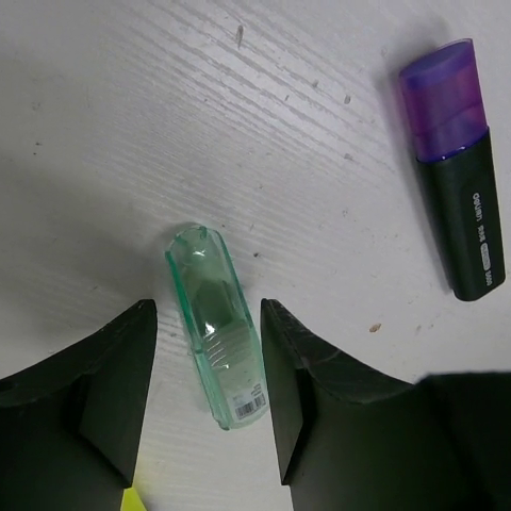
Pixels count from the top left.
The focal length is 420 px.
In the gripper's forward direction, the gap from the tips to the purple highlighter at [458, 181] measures 3.5 cm.
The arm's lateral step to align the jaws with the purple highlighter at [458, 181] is 9.2 cm to the right.
